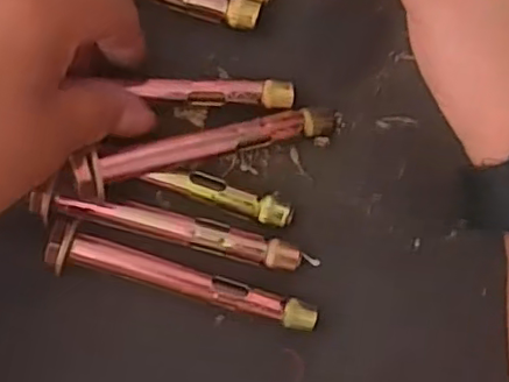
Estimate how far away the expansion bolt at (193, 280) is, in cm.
26.3
